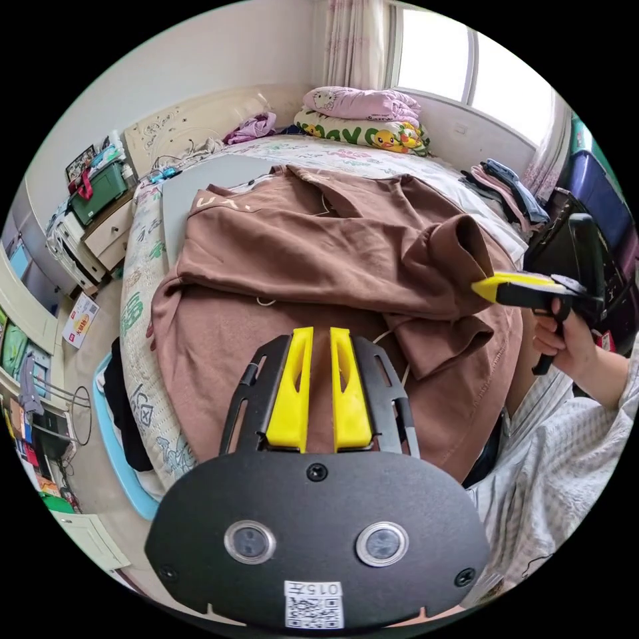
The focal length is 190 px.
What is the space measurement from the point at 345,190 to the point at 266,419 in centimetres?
49.2

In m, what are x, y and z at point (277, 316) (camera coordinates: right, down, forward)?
(-0.053, -0.011, 0.220)

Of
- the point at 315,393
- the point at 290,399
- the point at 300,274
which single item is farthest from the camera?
the point at 300,274

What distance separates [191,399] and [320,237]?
0.964ft

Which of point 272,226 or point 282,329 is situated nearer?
point 282,329

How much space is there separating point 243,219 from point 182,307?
0.196 meters

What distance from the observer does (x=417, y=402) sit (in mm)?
169

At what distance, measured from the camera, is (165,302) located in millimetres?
218

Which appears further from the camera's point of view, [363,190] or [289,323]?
[363,190]

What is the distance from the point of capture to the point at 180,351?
0.193 m

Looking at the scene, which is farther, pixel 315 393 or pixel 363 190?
pixel 363 190

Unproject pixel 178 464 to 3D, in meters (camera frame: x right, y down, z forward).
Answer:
(-0.165, 0.160, 0.140)

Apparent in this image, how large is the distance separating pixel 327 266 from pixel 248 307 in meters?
0.113

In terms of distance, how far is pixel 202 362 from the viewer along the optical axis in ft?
0.621

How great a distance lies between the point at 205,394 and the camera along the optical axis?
0.172 m

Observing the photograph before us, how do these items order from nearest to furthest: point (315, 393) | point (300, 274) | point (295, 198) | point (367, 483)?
point (367, 483) < point (315, 393) < point (300, 274) < point (295, 198)

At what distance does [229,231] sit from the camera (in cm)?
29.2

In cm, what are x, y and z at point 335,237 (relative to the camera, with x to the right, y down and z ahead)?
(2.2, -14.2, 28.4)

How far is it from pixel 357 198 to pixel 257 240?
26.2cm

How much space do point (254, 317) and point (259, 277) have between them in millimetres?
65

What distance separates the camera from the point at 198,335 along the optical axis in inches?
8.09

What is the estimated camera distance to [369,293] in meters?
0.203

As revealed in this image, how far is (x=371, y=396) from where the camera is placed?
76mm
